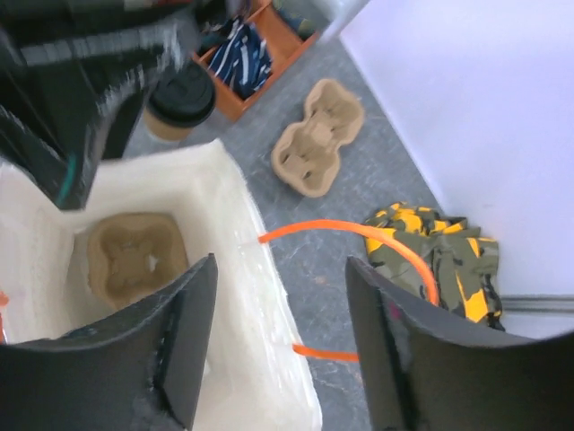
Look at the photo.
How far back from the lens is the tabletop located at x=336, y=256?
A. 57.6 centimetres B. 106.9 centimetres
A
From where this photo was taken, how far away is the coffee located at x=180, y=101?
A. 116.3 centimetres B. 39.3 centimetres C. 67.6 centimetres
B
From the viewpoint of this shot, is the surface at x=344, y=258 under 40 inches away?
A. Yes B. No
A
